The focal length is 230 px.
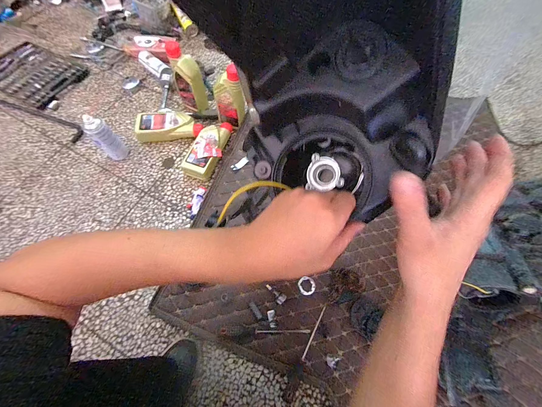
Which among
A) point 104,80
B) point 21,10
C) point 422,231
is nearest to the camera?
point 422,231

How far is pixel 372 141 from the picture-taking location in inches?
8.77

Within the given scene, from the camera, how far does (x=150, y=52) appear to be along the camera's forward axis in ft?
3.244

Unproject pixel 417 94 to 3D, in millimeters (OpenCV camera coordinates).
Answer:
(126, -93, 196)

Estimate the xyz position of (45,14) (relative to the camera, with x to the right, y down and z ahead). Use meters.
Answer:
(-1.125, -0.941, 1.131)

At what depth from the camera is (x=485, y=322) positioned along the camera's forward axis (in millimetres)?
583

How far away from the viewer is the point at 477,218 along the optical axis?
0.628 feet

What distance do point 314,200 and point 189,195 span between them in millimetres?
674

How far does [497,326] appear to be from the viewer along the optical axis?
58.7 centimetres

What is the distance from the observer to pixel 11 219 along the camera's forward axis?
0.724 m

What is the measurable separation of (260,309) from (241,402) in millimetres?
219

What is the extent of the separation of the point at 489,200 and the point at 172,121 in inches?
35.06

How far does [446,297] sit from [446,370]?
1.675 ft

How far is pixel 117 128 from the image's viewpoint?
35.19 inches

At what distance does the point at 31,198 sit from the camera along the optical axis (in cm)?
75.9

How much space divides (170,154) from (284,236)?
792mm

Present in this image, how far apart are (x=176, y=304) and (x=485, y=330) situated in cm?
81.2

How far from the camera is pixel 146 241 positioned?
8.94 inches

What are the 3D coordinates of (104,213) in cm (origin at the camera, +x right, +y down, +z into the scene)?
(-54.7, 3.1, 74.8)

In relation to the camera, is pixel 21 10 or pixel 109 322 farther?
pixel 21 10

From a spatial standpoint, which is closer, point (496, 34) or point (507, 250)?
point (507, 250)

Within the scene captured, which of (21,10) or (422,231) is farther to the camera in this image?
(21,10)

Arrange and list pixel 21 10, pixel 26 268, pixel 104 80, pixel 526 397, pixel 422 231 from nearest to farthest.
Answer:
pixel 422 231 → pixel 26 268 → pixel 526 397 → pixel 104 80 → pixel 21 10
